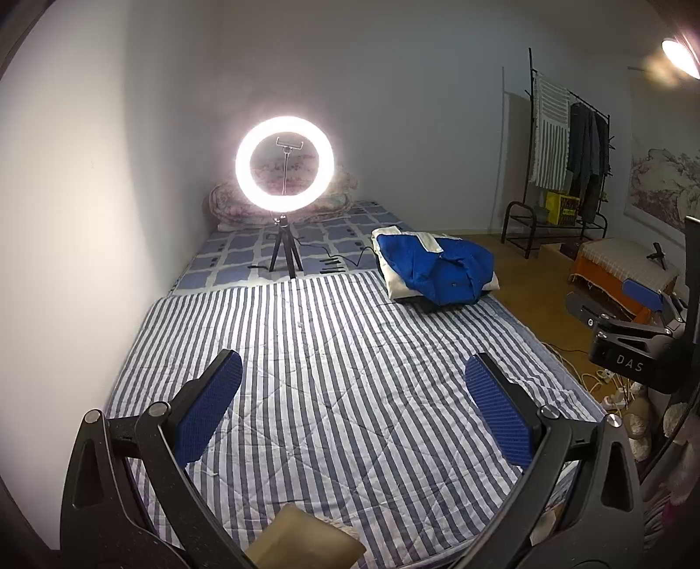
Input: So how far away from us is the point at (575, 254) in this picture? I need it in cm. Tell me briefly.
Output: The point at (575, 254) appears at a camera distance of 151.2 cm.
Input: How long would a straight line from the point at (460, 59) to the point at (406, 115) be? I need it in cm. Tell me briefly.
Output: The Euclidean distance from the point at (460, 59) to the point at (406, 115) measures 74.6 cm.
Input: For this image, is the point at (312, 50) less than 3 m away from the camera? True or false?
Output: True
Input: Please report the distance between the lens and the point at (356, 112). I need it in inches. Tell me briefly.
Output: From the lens, the point at (356, 112) is about 61.5 in away.
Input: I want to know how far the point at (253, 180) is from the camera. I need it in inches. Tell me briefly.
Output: In camera coordinates, the point at (253, 180) has a depth of 24.8 in.
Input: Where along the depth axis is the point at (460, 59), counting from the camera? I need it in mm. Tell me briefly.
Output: Measured from the camera, the point at (460, 59) is 1465 mm away.
